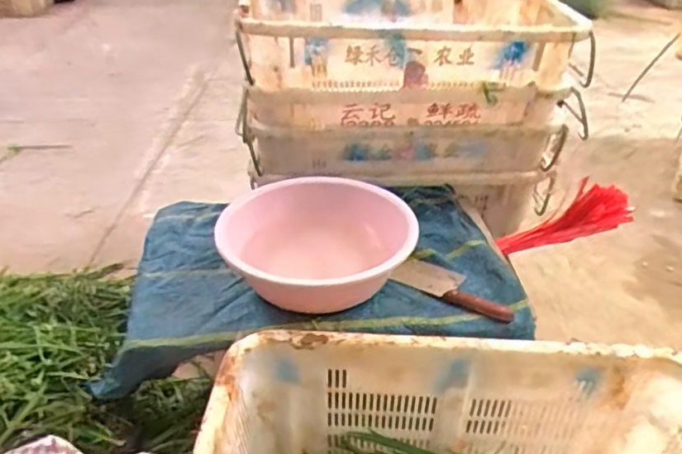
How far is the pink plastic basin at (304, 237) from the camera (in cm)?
96.0
